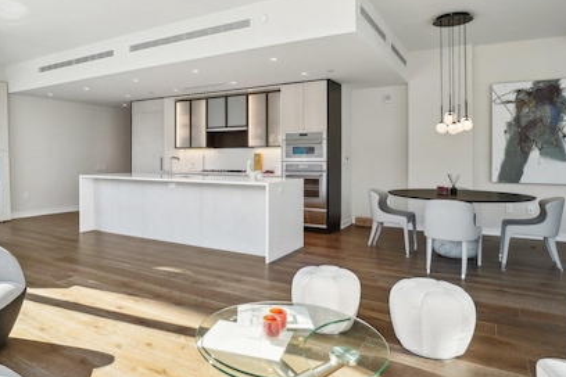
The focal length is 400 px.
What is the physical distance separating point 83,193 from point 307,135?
381cm

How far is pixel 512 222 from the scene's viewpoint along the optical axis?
5.00 meters

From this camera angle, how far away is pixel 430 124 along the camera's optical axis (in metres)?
7.04

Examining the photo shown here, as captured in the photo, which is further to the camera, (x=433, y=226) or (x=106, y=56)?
(x=106, y=56)

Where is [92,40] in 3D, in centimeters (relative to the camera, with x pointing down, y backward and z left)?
(-228, -564, 294)

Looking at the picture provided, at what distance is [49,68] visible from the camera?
6374 mm

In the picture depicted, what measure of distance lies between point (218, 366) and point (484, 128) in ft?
21.3

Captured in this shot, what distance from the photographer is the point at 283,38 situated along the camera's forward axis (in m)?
4.41

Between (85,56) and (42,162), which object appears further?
(42,162)

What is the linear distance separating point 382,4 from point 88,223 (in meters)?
5.24

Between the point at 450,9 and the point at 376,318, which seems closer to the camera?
the point at 376,318

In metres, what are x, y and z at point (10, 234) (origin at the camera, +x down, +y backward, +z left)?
(0.73, -5.72, 4.23)

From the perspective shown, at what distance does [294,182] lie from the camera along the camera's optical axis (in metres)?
5.26

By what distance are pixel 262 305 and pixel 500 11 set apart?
4.79 metres

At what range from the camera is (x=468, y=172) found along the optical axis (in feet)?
22.7

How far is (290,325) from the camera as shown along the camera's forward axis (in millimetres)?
2110

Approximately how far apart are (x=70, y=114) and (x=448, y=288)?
27.4ft

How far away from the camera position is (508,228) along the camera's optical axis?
5.06 m

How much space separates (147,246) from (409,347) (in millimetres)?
3572

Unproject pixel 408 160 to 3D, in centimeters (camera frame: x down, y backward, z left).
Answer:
(-52, -728, -209)

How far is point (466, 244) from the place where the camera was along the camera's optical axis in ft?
15.4

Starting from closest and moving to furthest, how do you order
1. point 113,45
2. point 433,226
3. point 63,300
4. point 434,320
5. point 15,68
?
1. point 434,320
2. point 63,300
3. point 433,226
4. point 113,45
5. point 15,68

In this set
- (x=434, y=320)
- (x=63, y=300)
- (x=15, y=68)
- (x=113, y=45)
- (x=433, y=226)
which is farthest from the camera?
(x=15, y=68)
